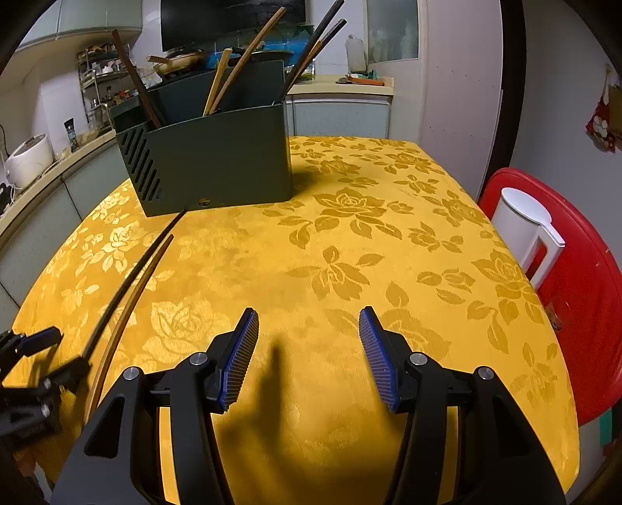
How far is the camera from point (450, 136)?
0.599 metres

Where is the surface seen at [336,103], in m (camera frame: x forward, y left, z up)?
(0.783, -0.109, 0.582)

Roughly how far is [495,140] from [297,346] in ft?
3.188

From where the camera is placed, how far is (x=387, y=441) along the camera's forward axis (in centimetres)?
9.5

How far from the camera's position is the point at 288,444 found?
9.8 cm

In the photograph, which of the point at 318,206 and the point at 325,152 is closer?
the point at 318,206

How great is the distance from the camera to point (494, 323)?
0.140m

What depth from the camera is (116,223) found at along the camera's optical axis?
27.3cm

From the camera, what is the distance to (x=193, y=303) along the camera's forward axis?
16.9 centimetres

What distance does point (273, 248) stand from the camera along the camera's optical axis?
213mm

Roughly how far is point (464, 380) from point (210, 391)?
0.298 feet

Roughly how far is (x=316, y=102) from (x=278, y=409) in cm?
94.7

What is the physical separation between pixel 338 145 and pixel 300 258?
0.320 metres

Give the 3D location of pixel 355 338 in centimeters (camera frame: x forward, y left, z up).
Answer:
(14.6, -3.0, -5.3)

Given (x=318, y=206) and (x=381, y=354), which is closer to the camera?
(x=381, y=354)

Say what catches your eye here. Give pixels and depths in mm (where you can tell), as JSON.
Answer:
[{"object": "holder", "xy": [218, 166], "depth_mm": 237}, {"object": "white jug", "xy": [524, 229]}]

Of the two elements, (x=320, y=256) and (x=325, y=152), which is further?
(x=325, y=152)

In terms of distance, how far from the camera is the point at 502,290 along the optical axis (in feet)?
0.528
